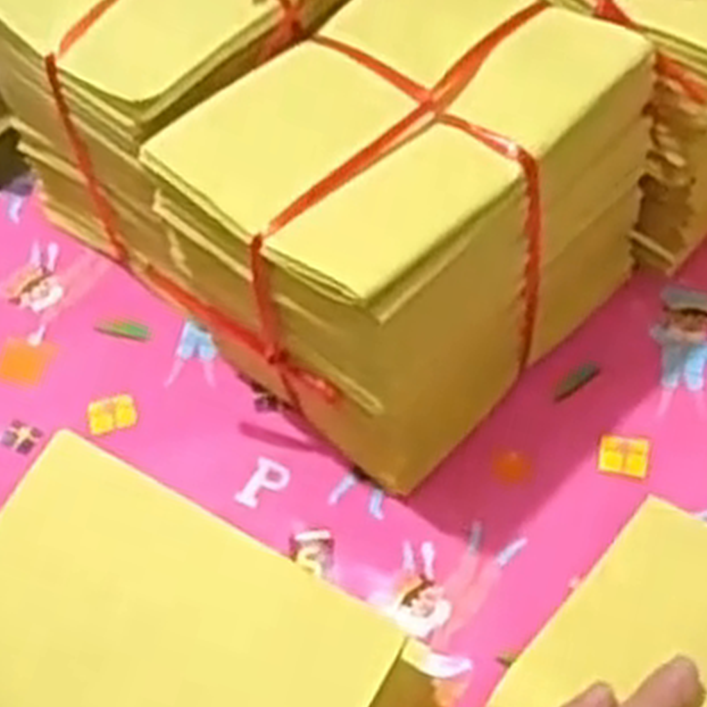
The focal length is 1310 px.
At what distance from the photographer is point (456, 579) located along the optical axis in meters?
0.53

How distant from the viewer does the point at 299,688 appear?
1.426ft

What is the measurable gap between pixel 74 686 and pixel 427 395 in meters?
0.17

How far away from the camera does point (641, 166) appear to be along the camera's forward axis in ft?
1.82

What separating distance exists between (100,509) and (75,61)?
185mm

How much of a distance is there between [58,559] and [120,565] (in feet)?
0.08

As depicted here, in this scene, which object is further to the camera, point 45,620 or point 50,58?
point 50,58

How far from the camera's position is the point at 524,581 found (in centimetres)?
52.7

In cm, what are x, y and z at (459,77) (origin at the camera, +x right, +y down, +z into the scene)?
(4.1, -10.4, 50.6)

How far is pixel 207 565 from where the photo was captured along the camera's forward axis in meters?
0.46

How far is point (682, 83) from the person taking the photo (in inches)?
20.32

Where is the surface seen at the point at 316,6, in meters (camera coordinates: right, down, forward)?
(-0.015, -0.141, 0.548)

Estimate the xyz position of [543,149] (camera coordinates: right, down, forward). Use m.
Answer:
(0.070, -0.075, 0.485)

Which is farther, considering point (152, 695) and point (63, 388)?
point (63, 388)

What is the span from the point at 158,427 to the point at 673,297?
24.4 centimetres

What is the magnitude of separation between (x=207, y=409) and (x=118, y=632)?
0.479 ft

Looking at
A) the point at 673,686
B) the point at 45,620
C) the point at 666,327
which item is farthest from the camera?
the point at 666,327

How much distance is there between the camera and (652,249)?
0.61 m

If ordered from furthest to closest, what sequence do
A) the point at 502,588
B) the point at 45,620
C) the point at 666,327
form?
the point at 666,327 > the point at 502,588 > the point at 45,620

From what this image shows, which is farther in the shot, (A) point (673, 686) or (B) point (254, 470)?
(B) point (254, 470)

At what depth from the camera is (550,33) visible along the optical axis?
1.675ft

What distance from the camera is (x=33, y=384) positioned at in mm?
603

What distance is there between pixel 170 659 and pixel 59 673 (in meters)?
0.04
